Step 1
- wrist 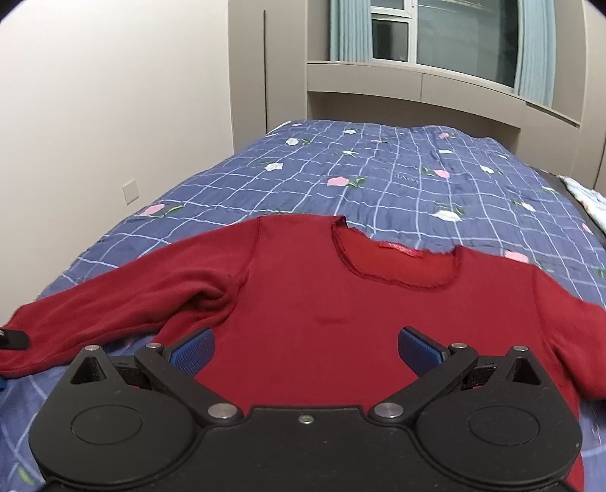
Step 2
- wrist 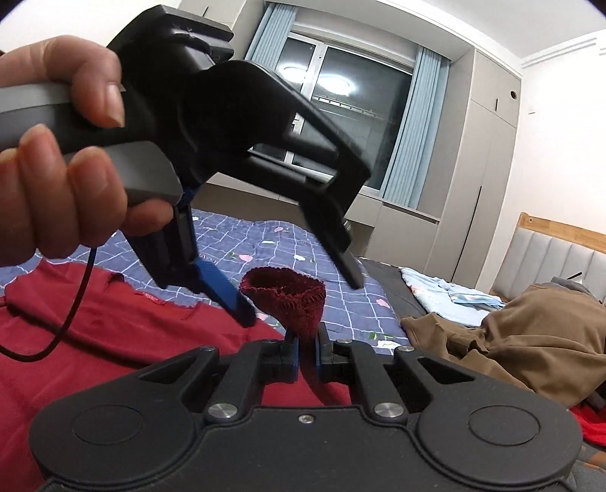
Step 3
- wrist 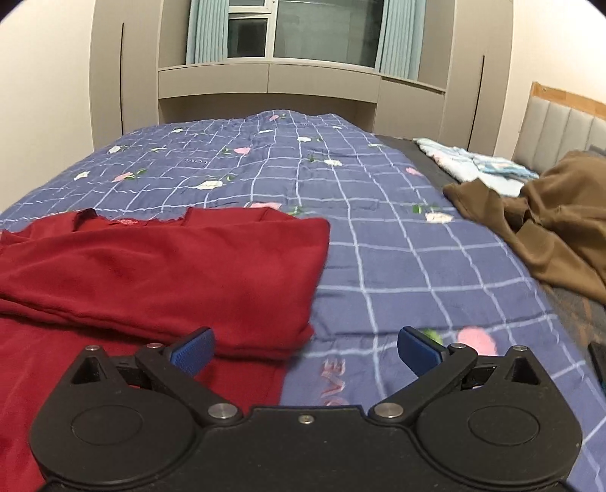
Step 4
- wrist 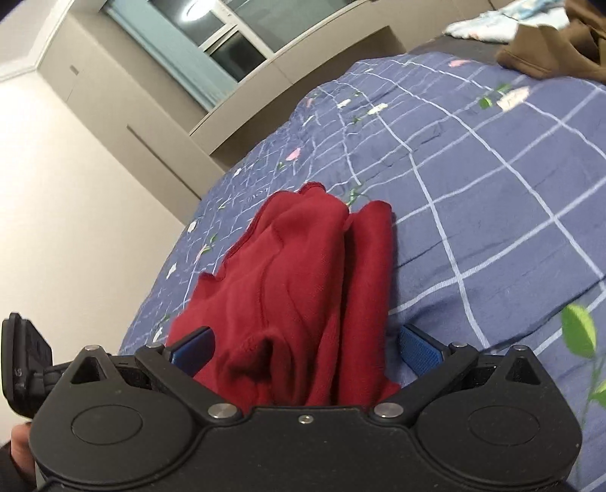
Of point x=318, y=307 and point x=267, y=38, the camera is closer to point x=318, y=307.
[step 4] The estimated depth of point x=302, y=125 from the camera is 79cm.
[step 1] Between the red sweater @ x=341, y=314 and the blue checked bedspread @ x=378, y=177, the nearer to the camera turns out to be the red sweater.
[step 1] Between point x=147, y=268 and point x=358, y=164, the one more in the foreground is point x=147, y=268.
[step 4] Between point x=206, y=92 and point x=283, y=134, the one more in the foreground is point x=283, y=134.
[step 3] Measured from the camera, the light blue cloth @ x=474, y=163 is 90cm away.
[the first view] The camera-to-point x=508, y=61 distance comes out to 147cm.
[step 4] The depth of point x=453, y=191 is 18cm.
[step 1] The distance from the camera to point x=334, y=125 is 108cm.
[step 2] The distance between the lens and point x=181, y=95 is 10cm.
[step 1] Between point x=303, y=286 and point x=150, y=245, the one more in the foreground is point x=303, y=286.
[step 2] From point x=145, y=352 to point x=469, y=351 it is 61cm.
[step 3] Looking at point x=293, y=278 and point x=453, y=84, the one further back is point x=453, y=84.
